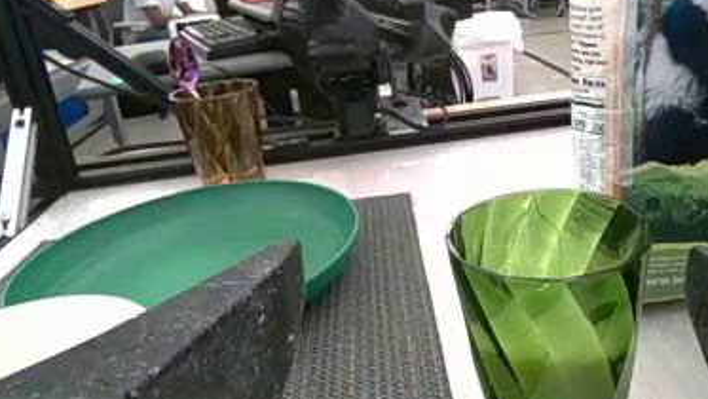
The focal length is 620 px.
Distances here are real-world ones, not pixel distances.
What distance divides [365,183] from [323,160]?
110mm

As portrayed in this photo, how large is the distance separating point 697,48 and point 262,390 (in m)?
0.342

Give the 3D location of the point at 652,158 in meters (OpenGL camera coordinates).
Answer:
(0.187, 0.025, -0.363)

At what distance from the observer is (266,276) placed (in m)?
0.090

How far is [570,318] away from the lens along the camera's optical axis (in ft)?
0.806

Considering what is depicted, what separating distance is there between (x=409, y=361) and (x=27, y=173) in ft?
1.818

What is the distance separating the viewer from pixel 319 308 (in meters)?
0.467

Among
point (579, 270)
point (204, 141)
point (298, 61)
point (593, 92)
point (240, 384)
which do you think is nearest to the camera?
point (240, 384)

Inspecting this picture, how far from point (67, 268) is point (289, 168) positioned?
305mm

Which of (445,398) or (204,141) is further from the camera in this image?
(204,141)

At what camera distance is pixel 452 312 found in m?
0.439

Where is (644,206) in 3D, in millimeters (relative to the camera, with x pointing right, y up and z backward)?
(187, -5, -374)

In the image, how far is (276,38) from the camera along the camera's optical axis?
1.276 metres

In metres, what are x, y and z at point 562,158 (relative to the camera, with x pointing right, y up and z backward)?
(0.244, 0.047, -0.689)

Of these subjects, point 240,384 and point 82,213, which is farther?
point 82,213

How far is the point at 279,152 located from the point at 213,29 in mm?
776

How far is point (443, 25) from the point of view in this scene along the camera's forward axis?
1.953ft

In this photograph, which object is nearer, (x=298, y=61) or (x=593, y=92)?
(x=593, y=92)

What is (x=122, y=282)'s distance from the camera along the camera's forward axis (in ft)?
1.743

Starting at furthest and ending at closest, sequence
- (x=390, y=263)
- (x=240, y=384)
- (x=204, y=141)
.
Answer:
1. (x=204, y=141)
2. (x=390, y=263)
3. (x=240, y=384)

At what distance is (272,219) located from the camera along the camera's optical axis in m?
0.574

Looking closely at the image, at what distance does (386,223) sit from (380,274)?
9.9cm

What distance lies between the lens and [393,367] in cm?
39.0
